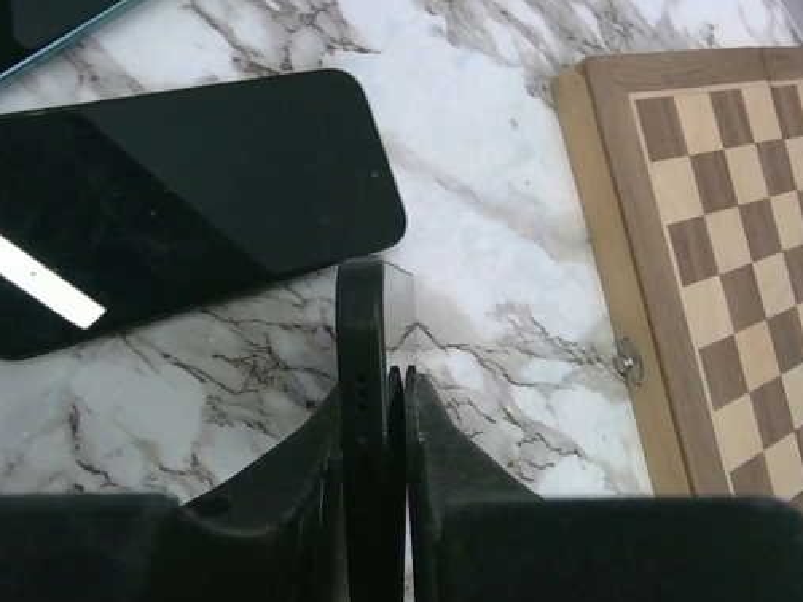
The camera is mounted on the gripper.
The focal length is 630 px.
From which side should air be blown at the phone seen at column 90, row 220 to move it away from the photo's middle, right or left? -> Right
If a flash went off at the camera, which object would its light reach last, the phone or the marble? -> The marble
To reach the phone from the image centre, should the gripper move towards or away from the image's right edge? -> Away from
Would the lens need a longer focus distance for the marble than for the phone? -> Yes
